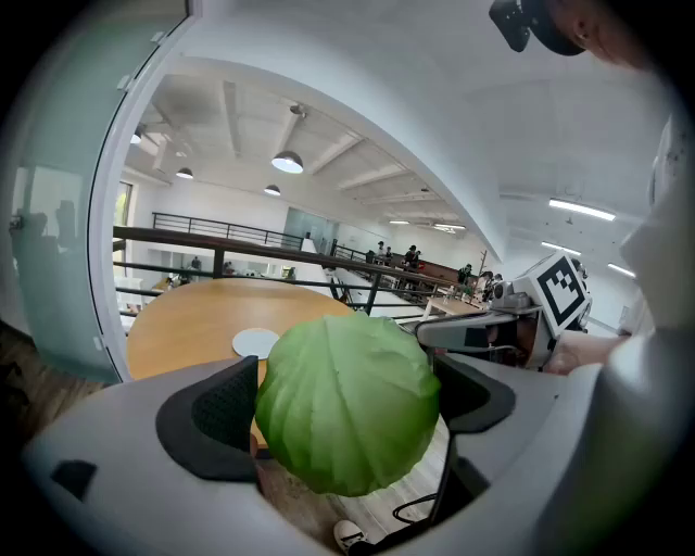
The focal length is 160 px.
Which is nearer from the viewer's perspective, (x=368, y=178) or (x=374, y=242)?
(x=368, y=178)

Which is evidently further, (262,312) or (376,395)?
(262,312)

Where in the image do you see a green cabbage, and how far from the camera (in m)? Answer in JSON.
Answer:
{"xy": [348, 405], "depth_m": 0.061}

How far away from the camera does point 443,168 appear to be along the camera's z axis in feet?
5.31

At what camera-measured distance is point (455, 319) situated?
0.525ft

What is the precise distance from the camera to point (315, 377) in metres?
0.07

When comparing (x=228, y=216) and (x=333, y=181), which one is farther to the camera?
(x=333, y=181)

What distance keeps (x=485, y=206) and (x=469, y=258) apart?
11.412 feet

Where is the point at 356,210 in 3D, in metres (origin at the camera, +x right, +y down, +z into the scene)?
(0.453, -3.033, 7.207)

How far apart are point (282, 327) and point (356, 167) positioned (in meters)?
5.61

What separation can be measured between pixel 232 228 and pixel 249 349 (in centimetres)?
642.6

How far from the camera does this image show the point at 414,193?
16.399 feet

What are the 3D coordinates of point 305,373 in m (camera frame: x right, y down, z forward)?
(-0.021, 0.048, 0.074)

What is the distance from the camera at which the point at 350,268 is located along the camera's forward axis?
142.3cm

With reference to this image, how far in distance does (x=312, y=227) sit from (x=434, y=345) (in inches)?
284.52

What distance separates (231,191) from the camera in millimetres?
4732

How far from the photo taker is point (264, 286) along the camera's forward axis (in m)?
0.96

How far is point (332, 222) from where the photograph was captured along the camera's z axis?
23.143ft
